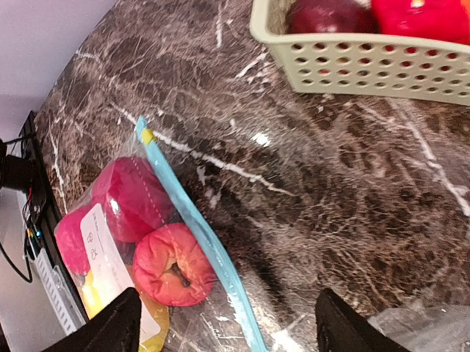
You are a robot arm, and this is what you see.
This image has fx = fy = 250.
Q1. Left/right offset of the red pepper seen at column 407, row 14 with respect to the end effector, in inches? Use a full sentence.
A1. Centering the tool tip on the red pepper seen at column 407, row 14 calls for a sideways translation of 4.4 in right.

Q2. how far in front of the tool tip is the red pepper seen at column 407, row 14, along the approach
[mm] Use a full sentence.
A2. The approach-axis offset between the TCP and the red pepper seen at column 407, row 14 is 79 mm.

